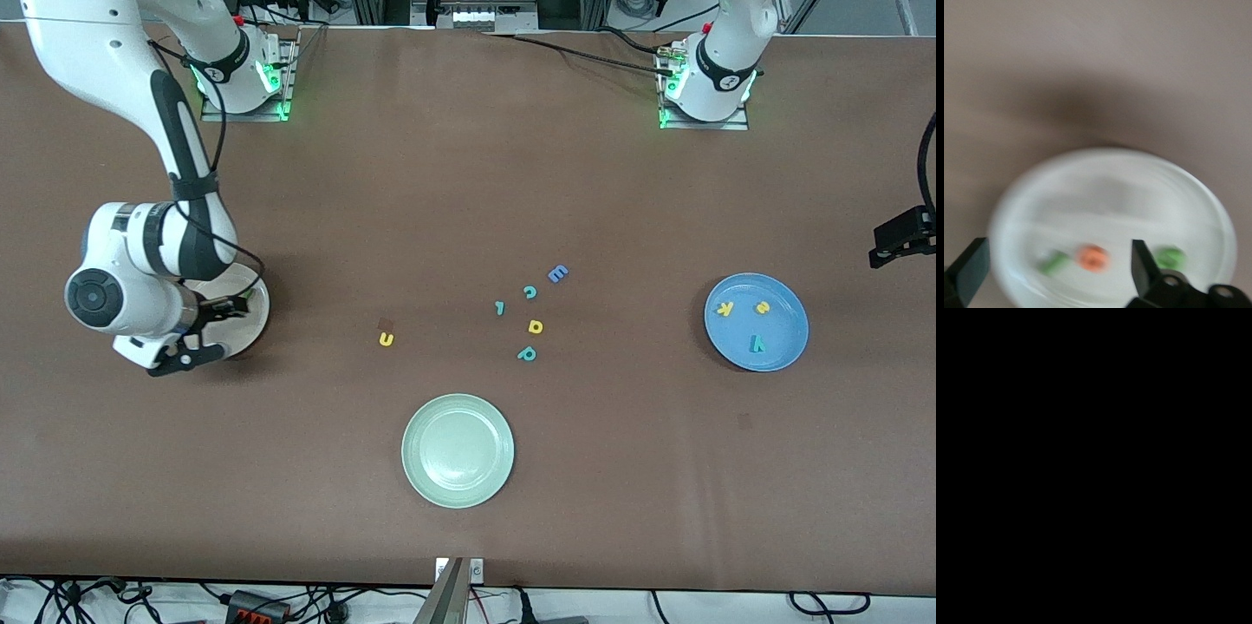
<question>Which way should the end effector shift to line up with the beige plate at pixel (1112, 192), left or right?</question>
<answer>right</answer>
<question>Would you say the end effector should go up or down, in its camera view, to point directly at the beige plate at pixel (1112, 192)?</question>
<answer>up</answer>
